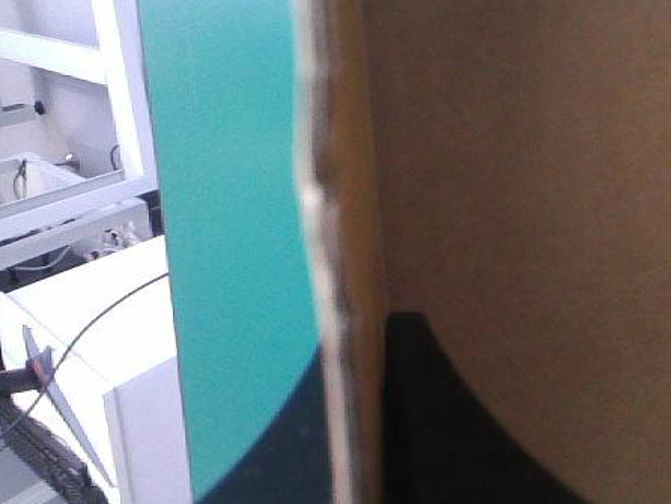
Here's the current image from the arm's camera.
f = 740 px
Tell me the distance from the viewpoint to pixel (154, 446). I'd say 4.3 feet.
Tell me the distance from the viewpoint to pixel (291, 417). I'd say 0.3 feet.
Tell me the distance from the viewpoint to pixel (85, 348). I'd say 4.2 feet.
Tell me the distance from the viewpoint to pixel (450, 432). I'd say 0.3 feet.
